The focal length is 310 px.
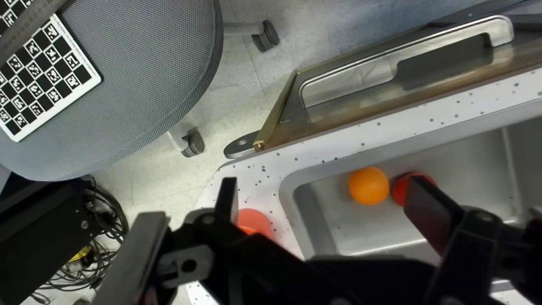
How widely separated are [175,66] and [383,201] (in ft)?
0.974

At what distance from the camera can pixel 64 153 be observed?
18.08 inches

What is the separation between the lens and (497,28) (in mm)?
333

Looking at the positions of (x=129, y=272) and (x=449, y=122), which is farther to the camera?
(x=449, y=122)

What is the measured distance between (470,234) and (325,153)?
195 mm

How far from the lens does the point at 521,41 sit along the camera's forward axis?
12.13 inches

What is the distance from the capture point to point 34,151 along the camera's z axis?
47.0 centimetres

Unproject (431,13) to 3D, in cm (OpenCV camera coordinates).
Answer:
(36.5, -31.5, 70.3)

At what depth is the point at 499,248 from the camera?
0.092 meters

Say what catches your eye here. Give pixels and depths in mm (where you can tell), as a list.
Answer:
- red ball (400,188)
- orange ball (368,185): 304 mm

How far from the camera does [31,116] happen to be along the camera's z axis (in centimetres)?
43.8

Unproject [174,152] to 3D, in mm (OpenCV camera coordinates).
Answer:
(-291, 0, 945)

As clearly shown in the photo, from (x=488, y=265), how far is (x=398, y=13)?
760 mm

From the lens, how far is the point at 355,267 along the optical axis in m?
0.092

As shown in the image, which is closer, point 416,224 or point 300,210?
point 416,224

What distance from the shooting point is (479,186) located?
325 mm

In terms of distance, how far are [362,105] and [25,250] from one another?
3.068ft

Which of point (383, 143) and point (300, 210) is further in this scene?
point (300, 210)
